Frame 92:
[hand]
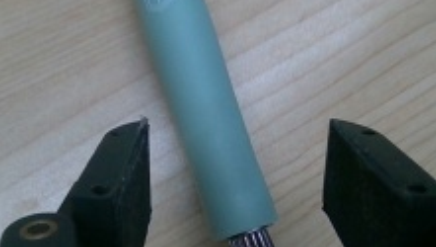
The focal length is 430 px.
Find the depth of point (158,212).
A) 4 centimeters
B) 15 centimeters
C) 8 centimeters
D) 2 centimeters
B
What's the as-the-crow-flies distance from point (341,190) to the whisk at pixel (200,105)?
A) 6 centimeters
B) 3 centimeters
A
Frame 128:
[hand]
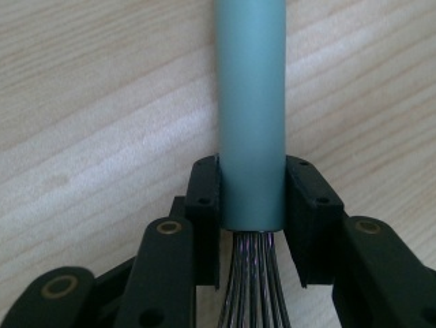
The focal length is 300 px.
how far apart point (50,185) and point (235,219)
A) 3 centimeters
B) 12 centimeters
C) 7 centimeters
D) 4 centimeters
C
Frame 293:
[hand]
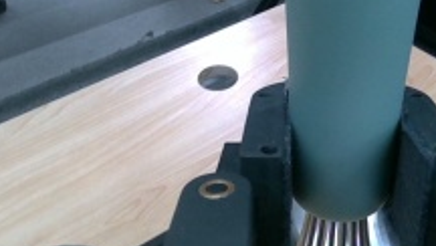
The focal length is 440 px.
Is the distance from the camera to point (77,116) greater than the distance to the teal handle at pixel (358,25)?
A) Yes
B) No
A
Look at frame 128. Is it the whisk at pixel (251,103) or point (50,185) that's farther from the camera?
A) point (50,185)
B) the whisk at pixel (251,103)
A
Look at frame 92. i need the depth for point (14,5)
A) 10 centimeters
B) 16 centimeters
B
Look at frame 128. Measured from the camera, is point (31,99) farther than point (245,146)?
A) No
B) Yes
B
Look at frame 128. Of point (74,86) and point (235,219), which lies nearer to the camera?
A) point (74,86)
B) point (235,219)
B
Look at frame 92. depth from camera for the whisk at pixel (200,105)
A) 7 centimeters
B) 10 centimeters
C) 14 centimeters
C
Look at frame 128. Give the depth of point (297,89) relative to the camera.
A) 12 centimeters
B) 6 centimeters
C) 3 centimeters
A
